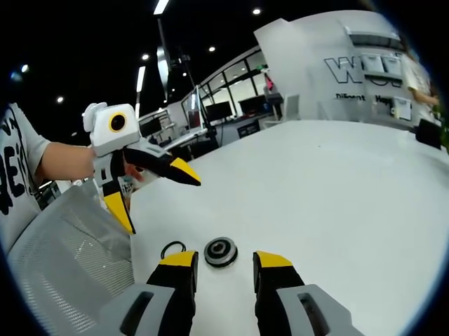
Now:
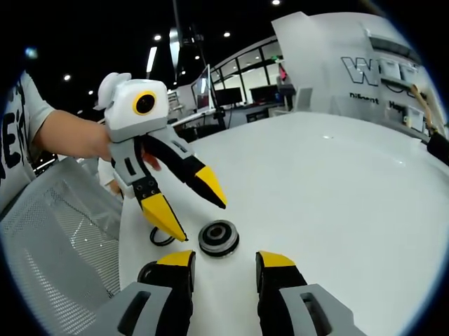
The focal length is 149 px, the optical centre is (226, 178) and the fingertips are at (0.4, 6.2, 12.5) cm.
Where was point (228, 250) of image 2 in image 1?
[229, 261]
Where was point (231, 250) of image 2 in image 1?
[231, 261]
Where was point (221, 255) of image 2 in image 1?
[223, 266]
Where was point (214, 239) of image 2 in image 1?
[216, 253]
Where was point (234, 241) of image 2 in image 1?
[234, 253]
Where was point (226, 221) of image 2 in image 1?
[226, 238]
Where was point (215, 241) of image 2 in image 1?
[217, 255]
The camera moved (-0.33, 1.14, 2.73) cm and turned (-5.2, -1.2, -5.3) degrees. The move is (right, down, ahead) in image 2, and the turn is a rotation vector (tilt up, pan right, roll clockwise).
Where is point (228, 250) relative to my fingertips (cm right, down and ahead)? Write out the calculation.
Same point in image 1: (229, 261)
Lens distortion: too large to triangulate
Estimated depth: about 13.2 cm
Right of the camera: about 0.2 cm
Down from the camera: about 6.9 cm
Offset = (right, down, depth) - fingertips = (0.2, 6.9, 13.2) - (0.4, 6.2, 12.5) = (-0.2, 0.7, 0.7) cm
If I closed now, would that point be between the fingertips? maybe
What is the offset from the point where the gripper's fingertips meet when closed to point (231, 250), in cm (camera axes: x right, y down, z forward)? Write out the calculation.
Same point in image 1: (231, 261)
Lens distortion: too large to triangulate
Estimated depth: about 13.5 cm
Right of the camera: about 0.5 cm
Down from the camera: about 7.1 cm
Offset = (right, down, depth) - fingertips = (0.5, 7.1, 13.5) - (0.4, 6.2, 12.5) = (0.1, 0.9, 1.0) cm
If I closed now, would that point be between the fingertips? maybe
